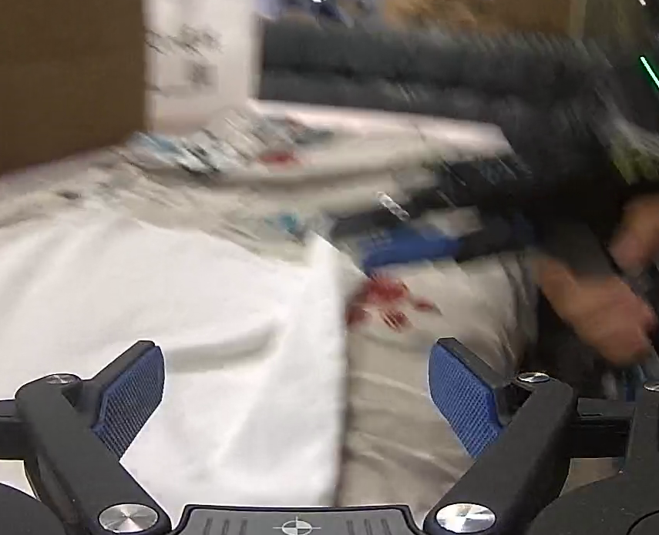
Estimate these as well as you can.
1. From this vantage point, how far off is the surface at 55,199?
A: 89 centimetres
B: 47 centimetres
B
2. Can you tell how far the surface at 102,85 is from the camera?
A: 70 centimetres
B: 49 centimetres
A
3. Determine the distance from the surface at 534,4 to the surface at 102,85.
A: 360 centimetres
B: 1148 centimetres
C: 643 centimetres
D: 2050 centimetres
A
4. How far into the scene is the surface at 613,358, counting from the camera?
A: 26 centimetres
B: 55 centimetres
C: 12 centimetres
A
5. How far from the camera would you say the surface at 280,30 is?
A: 92 centimetres
B: 199 centimetres
C: 43 centimetres
B
6. Give me the range from the camera to the surface at 284,54.
A: 201 centimetres
B: 100 centimetres
A
